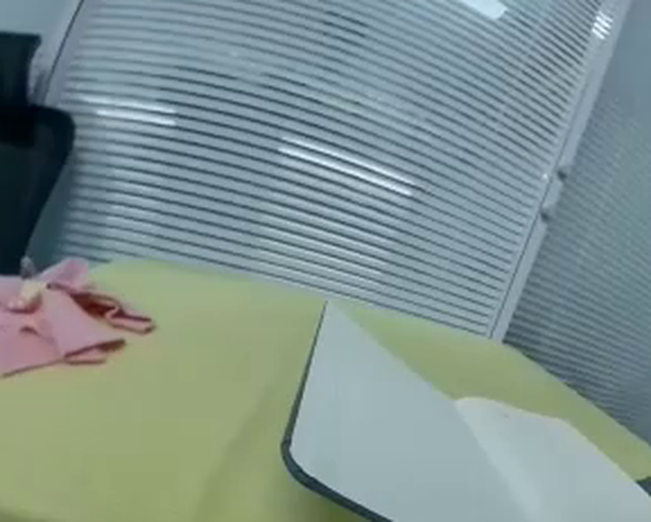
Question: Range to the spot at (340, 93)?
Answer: From the lens, the spot at (340, 93) is about 66.7 cm away.

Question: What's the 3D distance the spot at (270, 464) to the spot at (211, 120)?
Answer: The distance of the spot at (270, 464) from the spot at (211, 120) is about 64.3 cm.

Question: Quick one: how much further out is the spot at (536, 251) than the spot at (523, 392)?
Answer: How much farther the spot at (536, 251) is than the spot at (523, 392) from the camera: 30.4 cm.

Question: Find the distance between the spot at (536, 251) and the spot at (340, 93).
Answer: In the real scene, the spot at (536, 251) and the spot at (340, 93) are separated by 51.2 cm, point to point.

